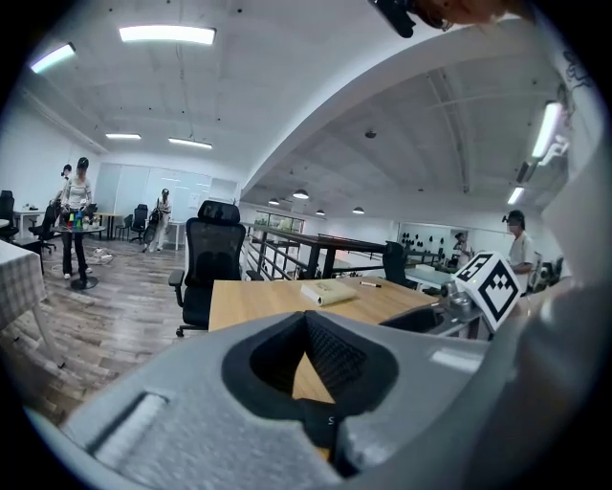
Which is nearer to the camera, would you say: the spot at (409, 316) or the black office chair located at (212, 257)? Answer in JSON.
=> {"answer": "spot at (409, 316)"}
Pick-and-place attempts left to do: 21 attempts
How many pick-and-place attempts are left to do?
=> 21 attempts
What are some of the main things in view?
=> Office chairs, wooden table, people, railing, ceiling lights
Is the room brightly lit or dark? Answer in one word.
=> Bright
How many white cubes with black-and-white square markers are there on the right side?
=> There is one white cube with markers.
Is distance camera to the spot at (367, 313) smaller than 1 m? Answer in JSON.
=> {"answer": true}
